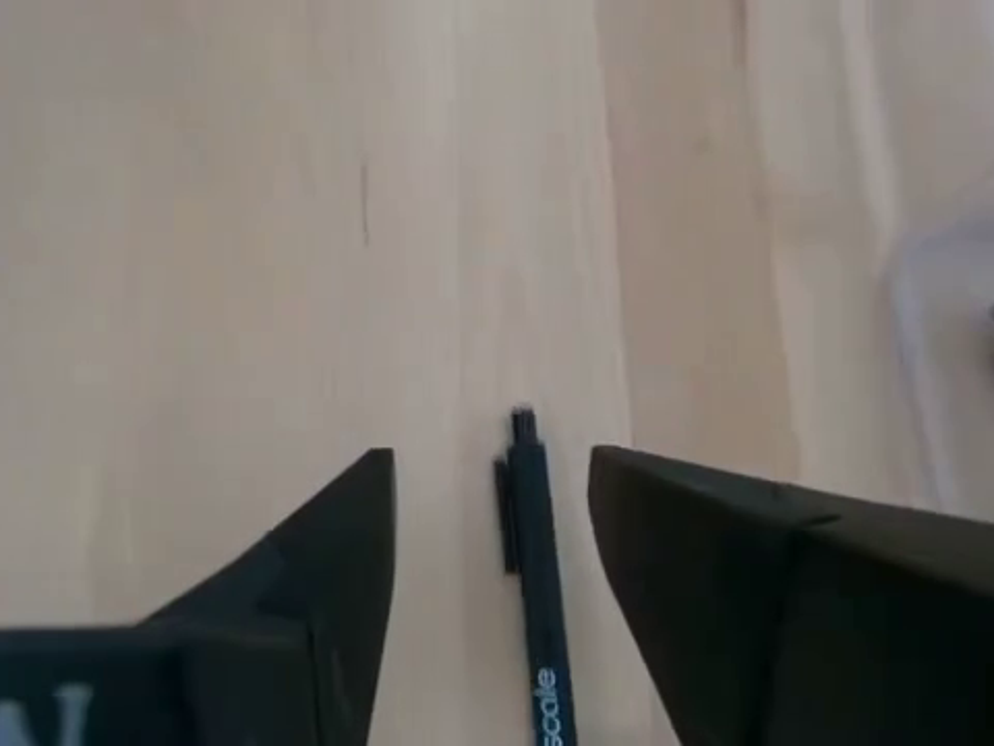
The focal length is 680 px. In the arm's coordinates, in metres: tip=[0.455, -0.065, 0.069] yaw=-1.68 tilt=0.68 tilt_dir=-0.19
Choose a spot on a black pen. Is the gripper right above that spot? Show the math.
Black pen: at (533, 604)
Going straight down, the gripper lands at: (453, 531)
Gap right in the picture ~ 0.020 m
Gap up in the picture ~ -0.018 m
Picture right, in the arm's axes = (cos(yaw), sin(yaw)) = (cos(-1.68), sin(-1.68)) = (-0.109, -0.994)
Picture up, in the arm's axes = (-sin(yaw), cos(yaw)) = (0.994, -0.109)
Move = gap right * picture right + gap up * picture up = 0.020 * (-0.109, -0.994) + (-0.018) * (0.994, -0.109) = (-0.020, -0.018) m
Target = tip + move = (0.455, -0.065) + (-0.020, -0.018) = (0.435, -0.083) m
Distance to move = sqrt((-0.020)**2 + (-0.018)**2) = 0.027 m
Lined up (within 0.02 m)? 0.027 >= 0.02, so no
